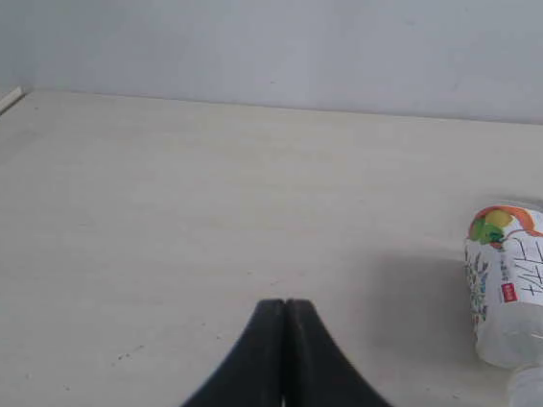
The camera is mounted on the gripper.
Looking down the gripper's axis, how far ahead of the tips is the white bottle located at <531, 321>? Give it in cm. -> About 14.3cm, forward only.
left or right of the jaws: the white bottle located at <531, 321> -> That's right.
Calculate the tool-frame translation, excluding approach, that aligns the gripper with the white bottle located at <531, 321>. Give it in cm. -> Shift 14.7cm to the right and 9.1cm down.
